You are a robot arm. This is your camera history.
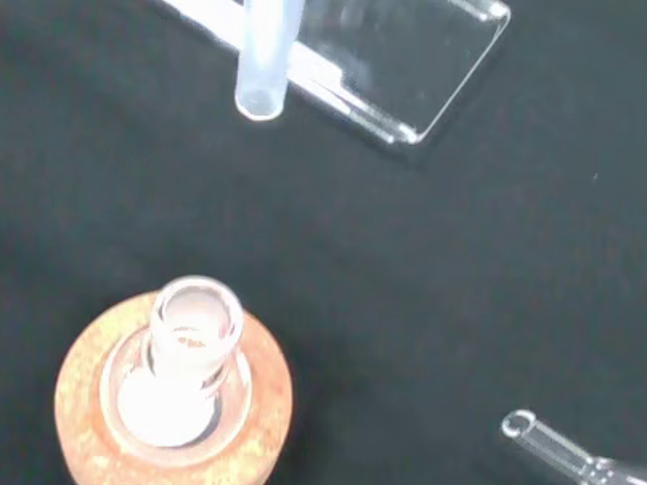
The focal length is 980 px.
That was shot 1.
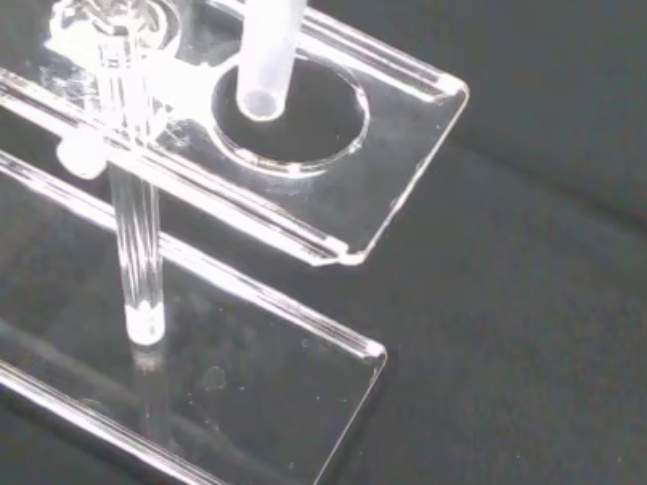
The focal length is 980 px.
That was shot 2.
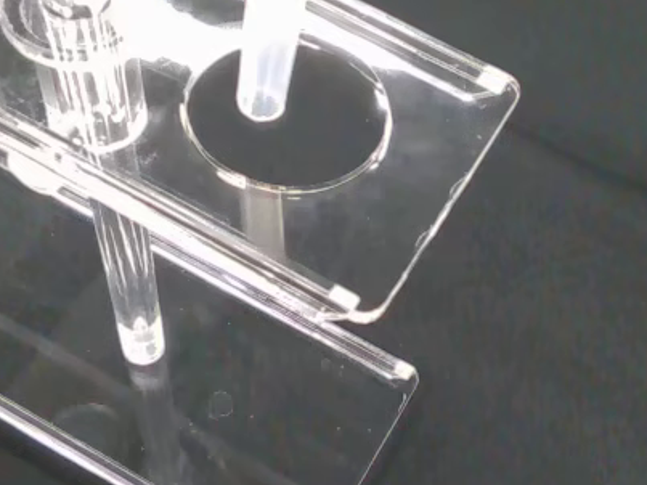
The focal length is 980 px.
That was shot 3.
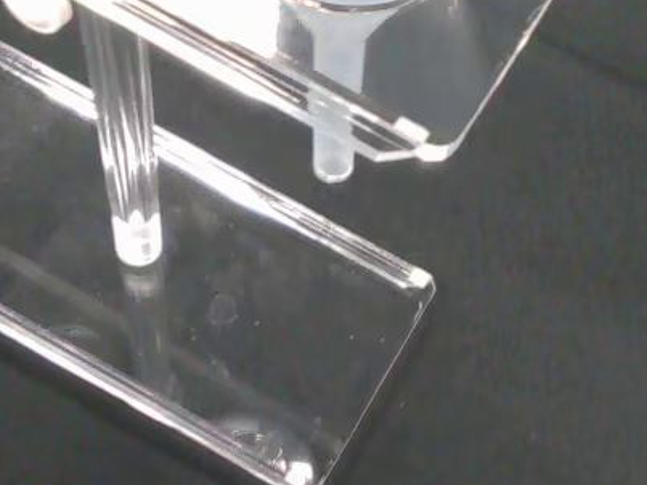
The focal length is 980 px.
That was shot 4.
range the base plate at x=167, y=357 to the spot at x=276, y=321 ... 4.0 centimeters.
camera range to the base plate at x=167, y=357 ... 34.2 centimeters.
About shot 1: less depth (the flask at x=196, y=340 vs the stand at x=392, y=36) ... The flask.
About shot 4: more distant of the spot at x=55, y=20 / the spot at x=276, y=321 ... The spot at x=276, y=321.
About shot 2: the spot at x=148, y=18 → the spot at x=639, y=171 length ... 33.2 centimeters.
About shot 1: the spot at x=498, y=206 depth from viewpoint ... 43.1 centimeters.
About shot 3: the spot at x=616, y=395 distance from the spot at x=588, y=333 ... 2.9 centimeters.
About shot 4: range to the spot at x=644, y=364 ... 36.3 centimeters.
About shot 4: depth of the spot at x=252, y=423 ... 33.4 centimeters.
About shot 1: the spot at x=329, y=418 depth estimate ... 37.1 centimeters.
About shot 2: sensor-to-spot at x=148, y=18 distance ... 29.1 centimeters.
